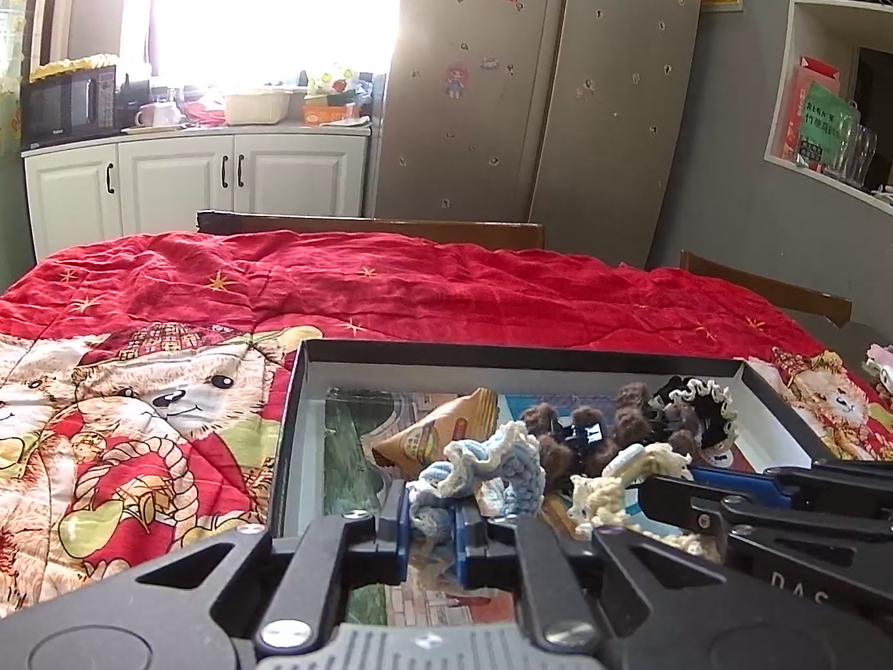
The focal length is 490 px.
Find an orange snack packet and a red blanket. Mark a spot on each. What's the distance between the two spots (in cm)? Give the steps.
Orange snack packet: at (469, 417), depth: about 20.9 cm
Red blanket: at (100, 425), depth: about 23.2 cm
Gap across the image: about 20.7 cm
Depth gap = 23.2 - 20.9 = 2.3 cm
Distance = sqrt(gap across the image^2 + depth gap^2) = sqrt(20.7^2 + 2.3^2) = 20.8 cm
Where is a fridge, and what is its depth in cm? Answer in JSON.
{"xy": [535, 96], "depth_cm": 116.2}
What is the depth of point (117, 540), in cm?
16.7
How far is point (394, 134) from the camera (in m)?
1.179
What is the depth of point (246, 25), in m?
1.528
